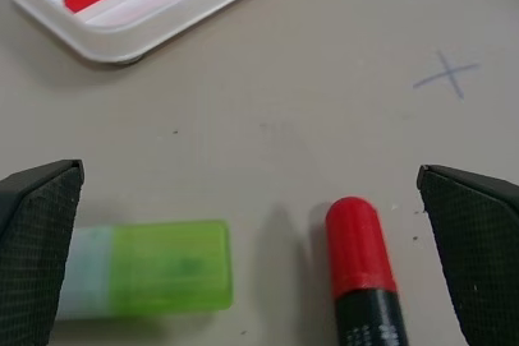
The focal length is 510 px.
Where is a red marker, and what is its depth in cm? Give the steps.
Position in the image: (372, 332)
Endpoints: (337, 332), (403, 323)
Span in the image = sqrt((403 - 337)**2 + (332 - 323)**2) = 67 px
Physical span ~ 1.7 cm
Depth = focal length * physical span / span in the image = 510 * 1.7 / 67 = 12.9 cm
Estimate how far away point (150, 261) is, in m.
0.138
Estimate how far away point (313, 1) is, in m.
0.231
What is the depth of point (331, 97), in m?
0.192
